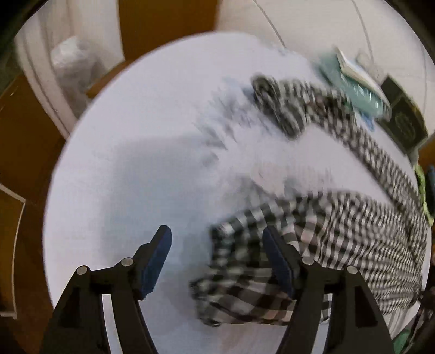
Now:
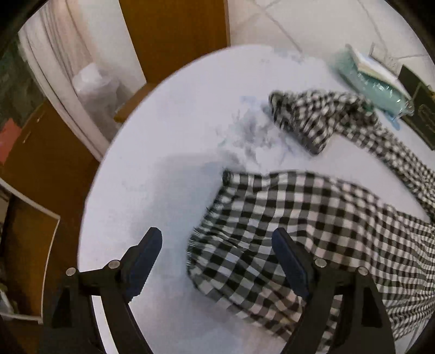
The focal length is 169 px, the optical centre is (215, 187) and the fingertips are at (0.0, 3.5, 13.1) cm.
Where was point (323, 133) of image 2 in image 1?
[302, 121]
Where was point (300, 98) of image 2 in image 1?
[283, 86]
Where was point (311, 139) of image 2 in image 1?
[290, 124]
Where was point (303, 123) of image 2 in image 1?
[284, 109]
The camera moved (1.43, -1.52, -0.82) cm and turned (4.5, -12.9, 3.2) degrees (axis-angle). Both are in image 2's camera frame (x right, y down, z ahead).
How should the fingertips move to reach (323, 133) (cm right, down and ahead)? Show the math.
In image 1: (302, 121)
Lens distortion: too large to triangulate
Depth ≈ 17.7 cm
Right of the camera ≈ 14.0 cm
Down from the camera ≈ -7.0 cm
Offset = (right, down, depth) - fingertips = (14.0, -7.0, 17.7) - (0.0, 3.5, 13.1) = (14.0, -10.5, 4.6) cm
Between the fingers? no
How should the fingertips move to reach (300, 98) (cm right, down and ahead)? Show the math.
In image 1: (283, 86)
Lens distortion: too large to triangulate
Depth ≈ 19.5 cm
Right of the camera ≈ 12.3 cm
Down from the camera ≈ -12.8 cm
Offset = (right, down, depth) - fingertips = (12.3, -12.8, 19.5) - (0.0, 3.5, 13.1) = (12.3, -16.3, 6.4) cm
Between the fingers? no
